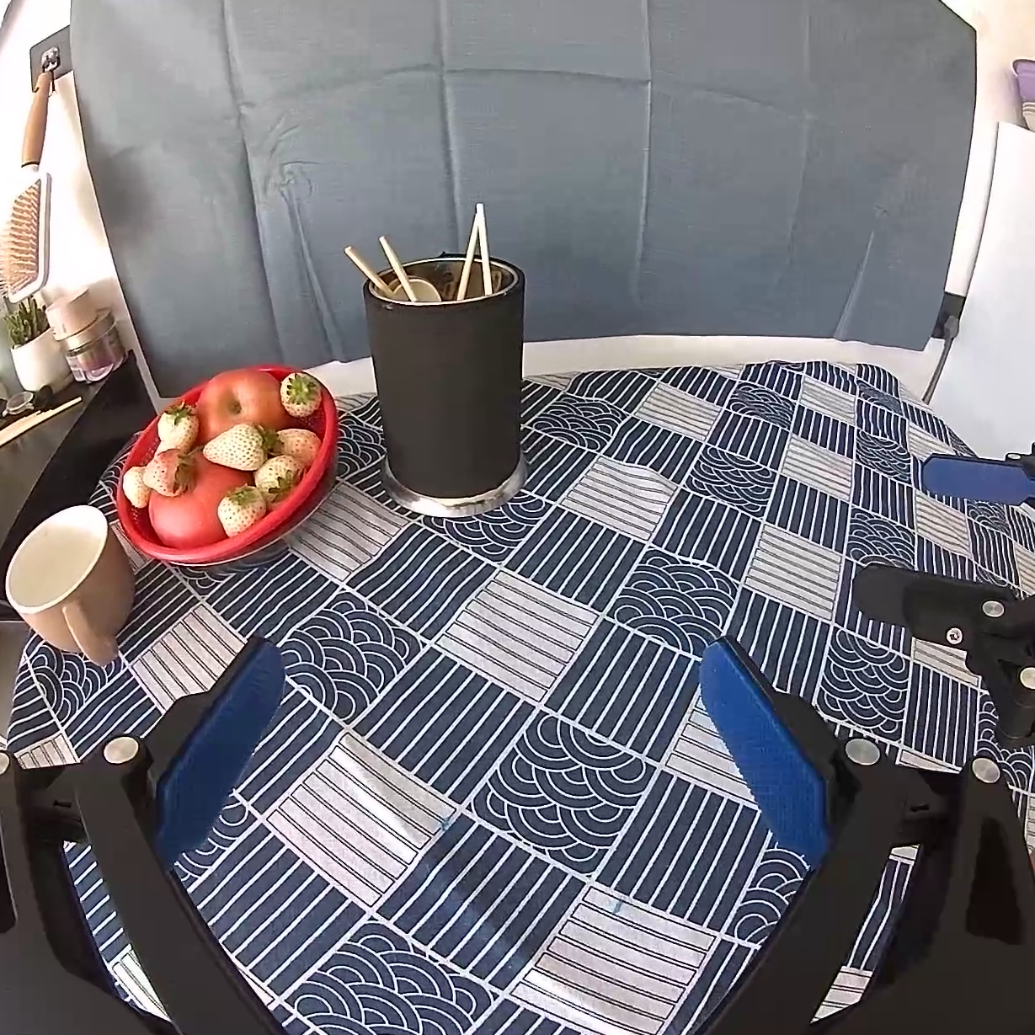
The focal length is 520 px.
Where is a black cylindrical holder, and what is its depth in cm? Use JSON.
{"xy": [450, 360], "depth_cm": 30.5}
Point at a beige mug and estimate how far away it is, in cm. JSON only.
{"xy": [86, 615], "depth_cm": 23.7}
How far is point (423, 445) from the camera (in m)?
0.350
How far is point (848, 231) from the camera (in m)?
0.495
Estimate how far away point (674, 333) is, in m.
0.586
